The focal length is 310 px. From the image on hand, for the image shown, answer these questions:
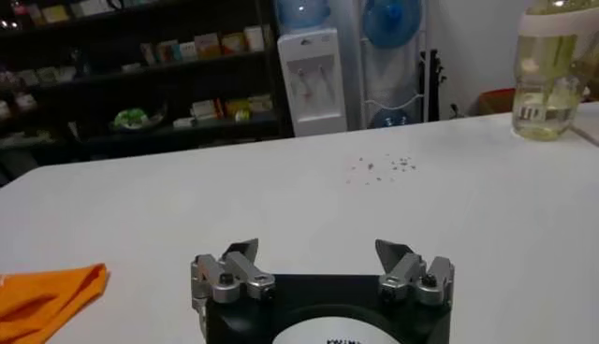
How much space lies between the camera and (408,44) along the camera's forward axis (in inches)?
70.77

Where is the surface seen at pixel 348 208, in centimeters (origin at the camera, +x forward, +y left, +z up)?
(43.9, -6.5, -5.1)

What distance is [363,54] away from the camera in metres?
1.768

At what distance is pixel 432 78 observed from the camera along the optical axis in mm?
1791

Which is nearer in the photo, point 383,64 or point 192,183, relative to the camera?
point 192,183

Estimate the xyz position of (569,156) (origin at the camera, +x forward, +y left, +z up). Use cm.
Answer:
(45.0, -39.5, 2.5)

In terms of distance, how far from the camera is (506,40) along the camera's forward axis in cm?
174.5

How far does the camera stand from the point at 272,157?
618 millimetres

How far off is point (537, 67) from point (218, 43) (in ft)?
5.573

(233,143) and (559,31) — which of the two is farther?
(233,143)

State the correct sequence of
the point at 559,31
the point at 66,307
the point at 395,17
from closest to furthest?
the point at 66,307
the point at 559,31
the point at 395,17

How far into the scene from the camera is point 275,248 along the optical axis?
396mm

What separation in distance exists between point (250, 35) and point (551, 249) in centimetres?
164.6

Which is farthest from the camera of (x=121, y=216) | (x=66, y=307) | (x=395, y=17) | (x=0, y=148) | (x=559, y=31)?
(x=0, y=148)

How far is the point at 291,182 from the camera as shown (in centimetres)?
52.5

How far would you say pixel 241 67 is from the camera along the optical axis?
6.355 ft

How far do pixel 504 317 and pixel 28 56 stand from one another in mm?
2834

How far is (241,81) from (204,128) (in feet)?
1.295

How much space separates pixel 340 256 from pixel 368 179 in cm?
16.9

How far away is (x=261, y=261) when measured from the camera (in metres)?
0.379

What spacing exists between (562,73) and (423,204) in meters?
0.277

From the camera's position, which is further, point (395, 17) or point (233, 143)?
point (233, 143)

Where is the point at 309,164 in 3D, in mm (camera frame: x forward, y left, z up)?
(570, -12, 17)
